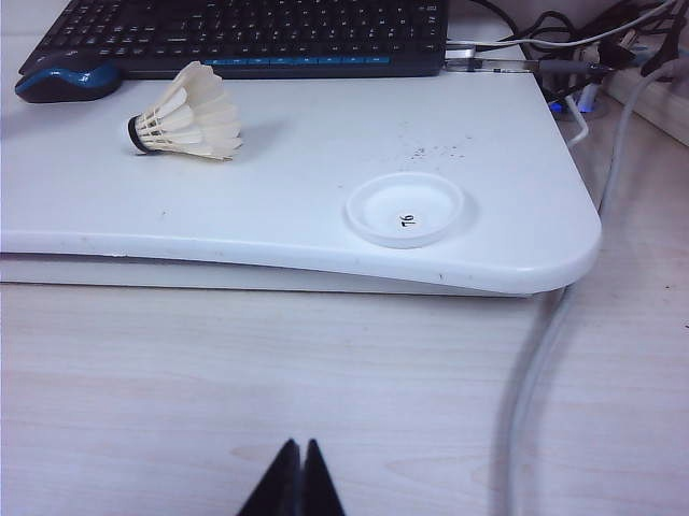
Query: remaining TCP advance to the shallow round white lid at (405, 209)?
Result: About 0.204 metres.
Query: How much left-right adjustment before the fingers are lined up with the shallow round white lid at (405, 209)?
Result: Right: 0.038 metres.
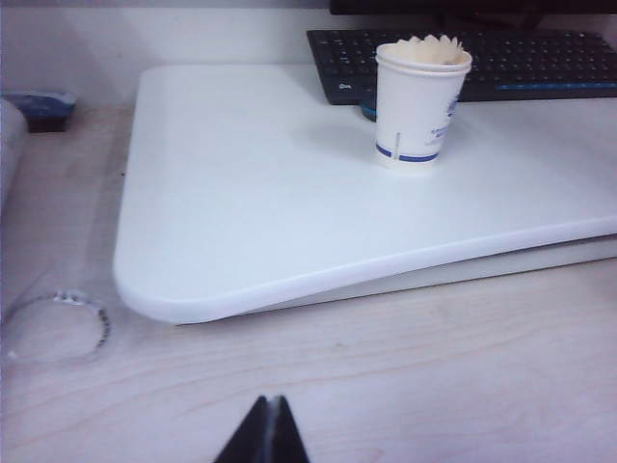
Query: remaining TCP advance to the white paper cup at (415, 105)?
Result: About 0.268 metres.
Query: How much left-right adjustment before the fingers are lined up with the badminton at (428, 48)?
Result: Right: 0.093 metres.
